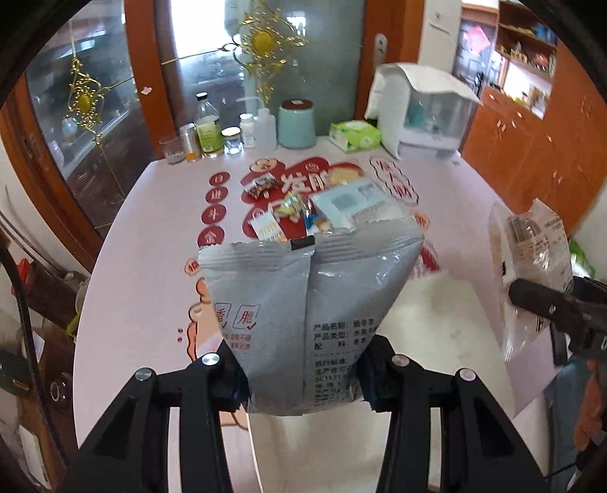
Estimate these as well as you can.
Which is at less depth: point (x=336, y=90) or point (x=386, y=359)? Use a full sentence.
Checking point (x=336, y=90) against point (x=386, y=359), the one with less depth is point (x=386, y=359).
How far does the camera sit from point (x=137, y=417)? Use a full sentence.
The depth of point (x=137, y=417) is 4.3 cm.
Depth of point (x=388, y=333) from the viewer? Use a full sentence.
Relative to the camera, point (x=388, y=333) sits at a depth of 31.7 cm.
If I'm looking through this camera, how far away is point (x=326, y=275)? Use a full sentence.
In camera coordinates, point (x=326, y=275) has a depth of 7.4 cm.
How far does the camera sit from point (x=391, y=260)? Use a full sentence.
Point (x=391, y=260) appears at a camera distance of 7.5 cm.
